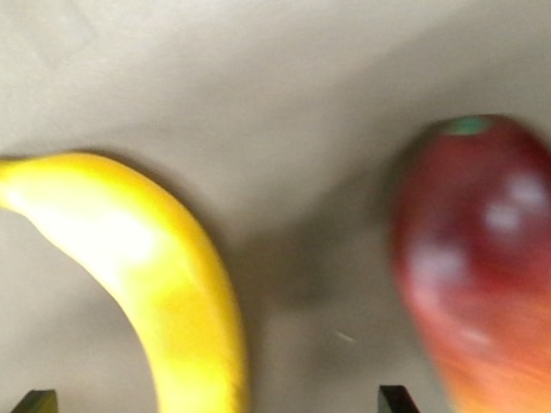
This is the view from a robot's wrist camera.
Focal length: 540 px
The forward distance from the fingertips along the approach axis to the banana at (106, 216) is 2.1 centimetres.
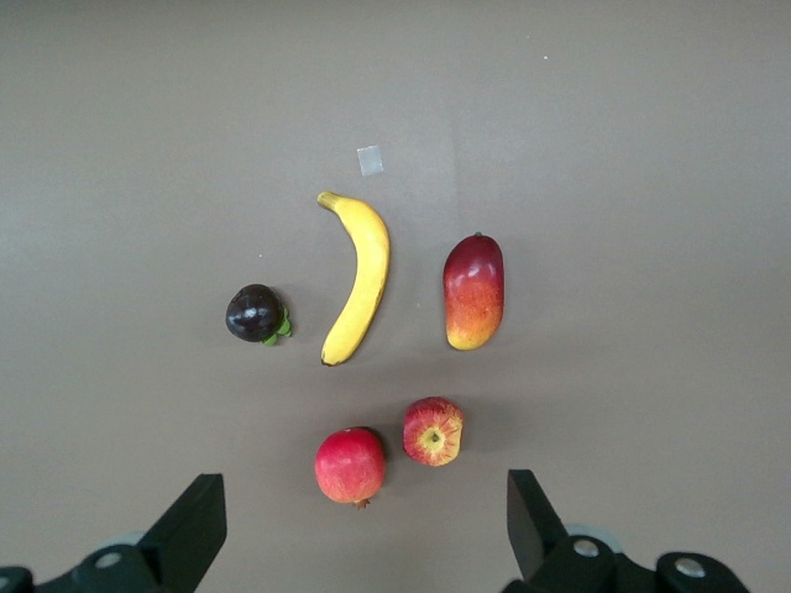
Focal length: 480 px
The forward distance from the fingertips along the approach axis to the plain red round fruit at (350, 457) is 32.8 centimetres.
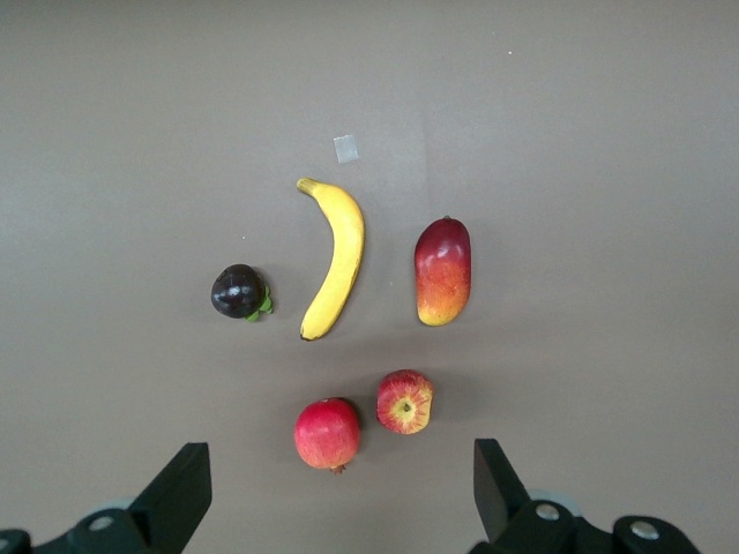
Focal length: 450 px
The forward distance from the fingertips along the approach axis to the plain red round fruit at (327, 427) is 32.8 centimetres.
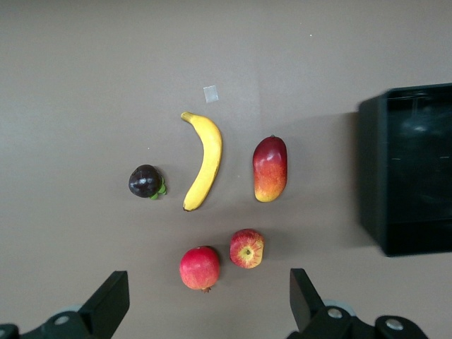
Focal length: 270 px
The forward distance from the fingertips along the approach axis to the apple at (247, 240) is 32.4 centimetres.
